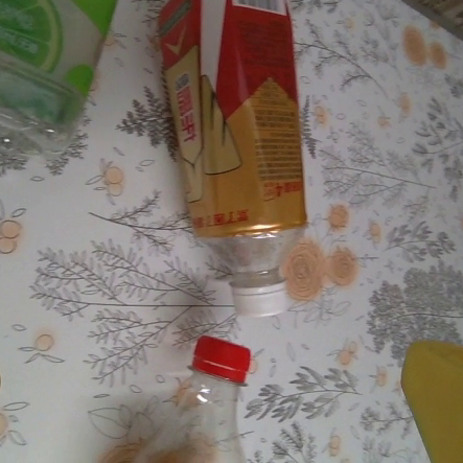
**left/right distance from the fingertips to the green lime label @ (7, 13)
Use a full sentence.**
Seen from the wrist camera, the green lime label @ (7, 13) is offset from the fingertips by 0.072 m to the left.

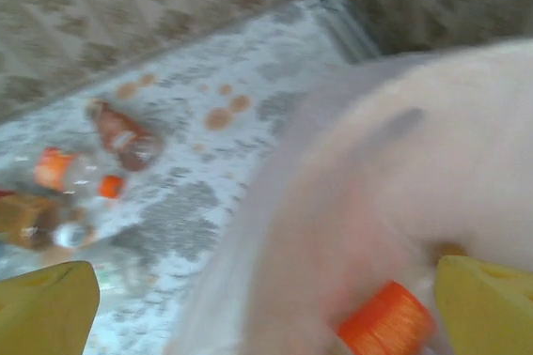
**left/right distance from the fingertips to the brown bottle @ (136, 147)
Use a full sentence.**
Seen from the wrist camera, the brown bottle @ (136, 147) is offset from the fingertips by 0.162 m to the left.

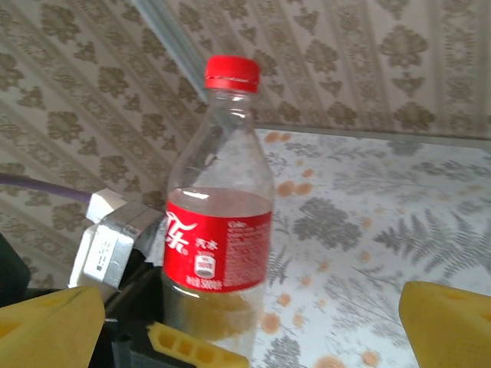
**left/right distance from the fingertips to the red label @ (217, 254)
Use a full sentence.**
Seen from the wrist camera, the red label @ (217, 254) is offset from the fingertips by 0.017 m to the left.

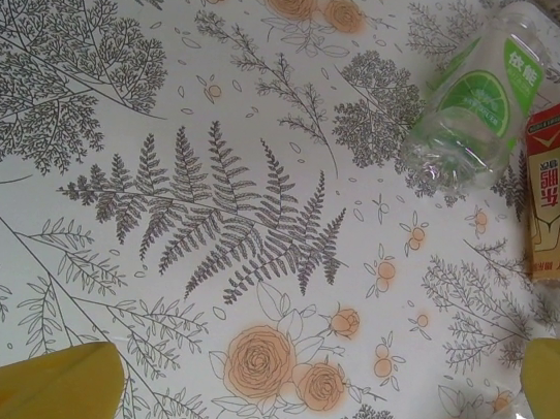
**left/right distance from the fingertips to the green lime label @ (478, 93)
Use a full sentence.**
Seen from the wrist camera, the green lime label @ (478, 93) is offset from the fingertips by 0.100 m to the right.

